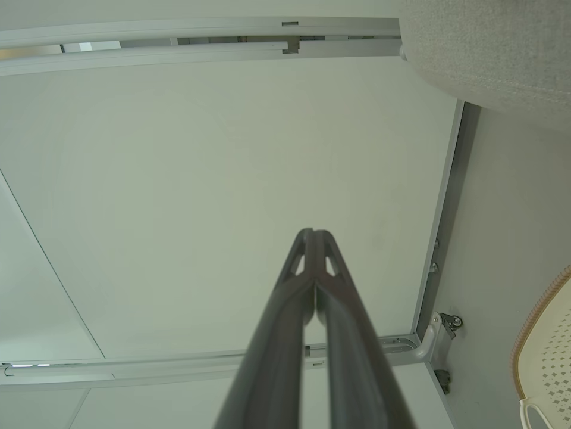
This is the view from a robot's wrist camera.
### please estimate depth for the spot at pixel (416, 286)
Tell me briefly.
Along the camera's viewing axis, the spot at pixel (416, 286) is 96.3 cm out.

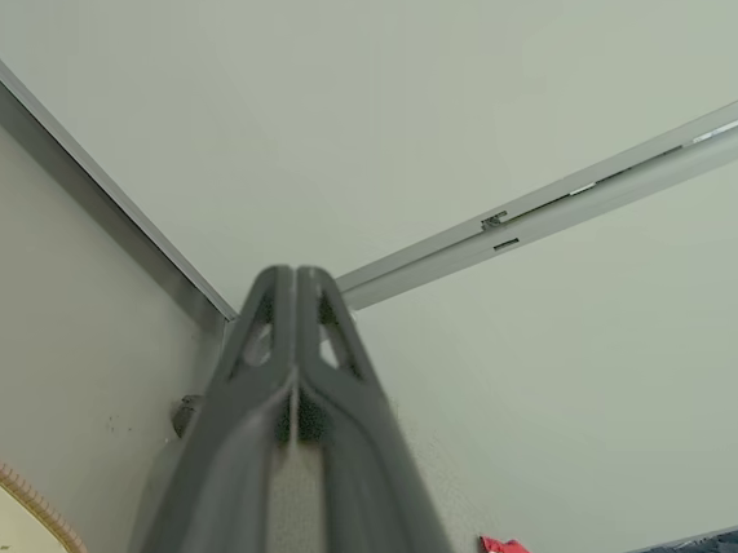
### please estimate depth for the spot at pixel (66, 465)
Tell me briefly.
Along the camera's viewing axis, the spot at pixel (66, 465) is 64.5 cm out.

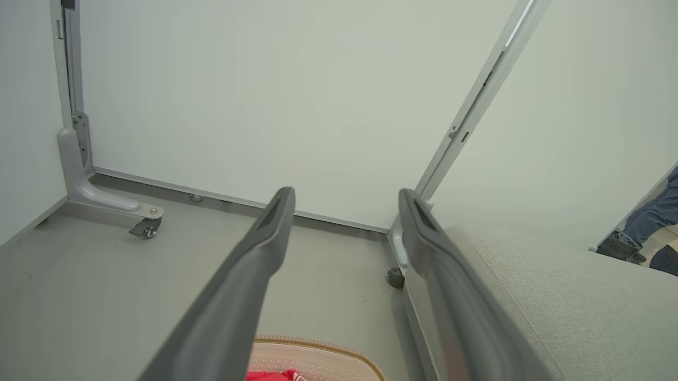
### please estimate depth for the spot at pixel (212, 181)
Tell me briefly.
Along the camera's viewing axis, the spot at pixel (212, 181) is 76.1 cm out.

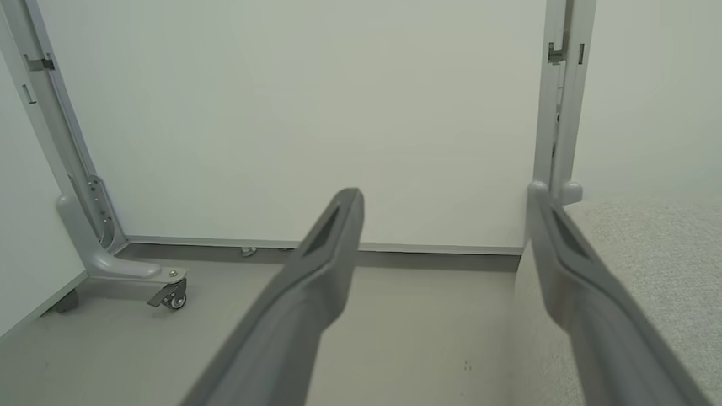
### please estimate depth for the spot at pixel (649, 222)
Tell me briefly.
Along the camera's viewing axis, the spot at pixel (649, 222) is 40.6 cm out.

